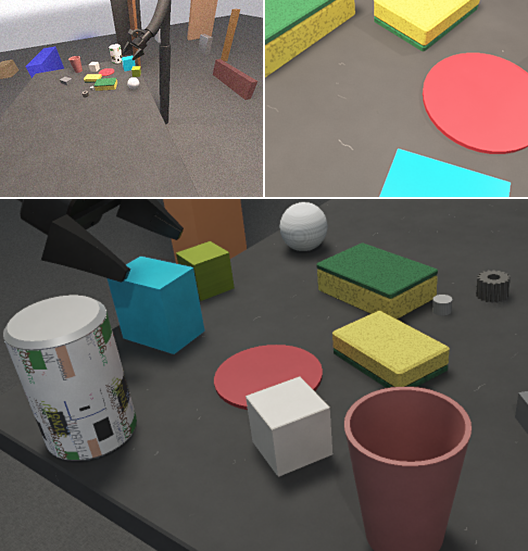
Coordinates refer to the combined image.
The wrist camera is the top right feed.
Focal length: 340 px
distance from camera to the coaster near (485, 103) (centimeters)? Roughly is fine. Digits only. 24
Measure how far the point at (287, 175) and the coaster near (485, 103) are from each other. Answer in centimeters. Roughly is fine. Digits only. 14
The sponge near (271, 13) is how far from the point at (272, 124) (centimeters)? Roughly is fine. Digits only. 8
